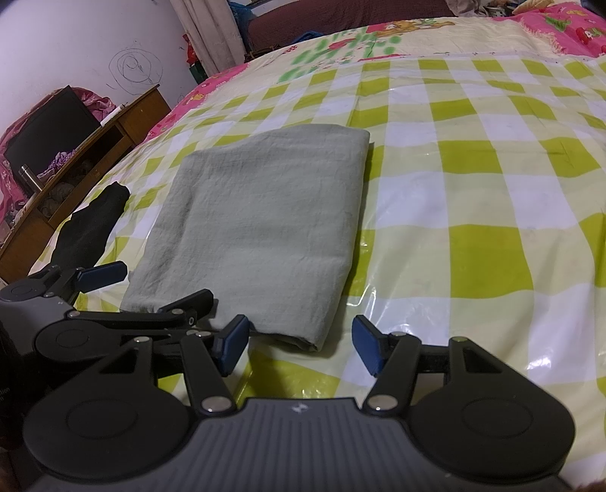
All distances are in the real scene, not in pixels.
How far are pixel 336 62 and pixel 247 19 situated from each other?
6.542 ft

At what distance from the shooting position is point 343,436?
0.044m

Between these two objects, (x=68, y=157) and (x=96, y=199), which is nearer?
(x=96, y=199)

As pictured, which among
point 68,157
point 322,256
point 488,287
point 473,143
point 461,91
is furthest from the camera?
point 68,157

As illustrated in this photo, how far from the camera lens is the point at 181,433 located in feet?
0.145

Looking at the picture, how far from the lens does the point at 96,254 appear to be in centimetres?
39.1

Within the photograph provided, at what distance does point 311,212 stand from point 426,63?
446 millimetres

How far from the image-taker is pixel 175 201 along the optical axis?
0.259 metres

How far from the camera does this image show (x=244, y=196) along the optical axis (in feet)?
0.813

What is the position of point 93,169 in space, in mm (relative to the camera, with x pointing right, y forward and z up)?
(-1016, 1086, 415)

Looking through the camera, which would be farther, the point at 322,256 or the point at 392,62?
the point at 392,62

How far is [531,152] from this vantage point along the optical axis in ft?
0.601

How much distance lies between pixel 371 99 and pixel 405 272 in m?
0.302

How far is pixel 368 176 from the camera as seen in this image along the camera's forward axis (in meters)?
0.241

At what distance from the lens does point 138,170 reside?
0.541 m

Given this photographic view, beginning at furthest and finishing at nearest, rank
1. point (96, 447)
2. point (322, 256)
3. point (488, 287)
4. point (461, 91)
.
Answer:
point (461, 91), point (322, 256), point (488, 287), point (96, 447)

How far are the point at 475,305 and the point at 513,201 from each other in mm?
95

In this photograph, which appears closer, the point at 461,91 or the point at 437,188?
the point at 437,188

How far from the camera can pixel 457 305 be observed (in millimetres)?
144

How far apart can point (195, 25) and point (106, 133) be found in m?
1.364

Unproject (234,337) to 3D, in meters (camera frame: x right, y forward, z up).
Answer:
(-0.027, 0.112, -0.035)

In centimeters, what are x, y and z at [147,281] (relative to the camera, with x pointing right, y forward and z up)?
(-12.9, 21.6, -2.4)

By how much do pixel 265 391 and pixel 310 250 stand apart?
99 mm
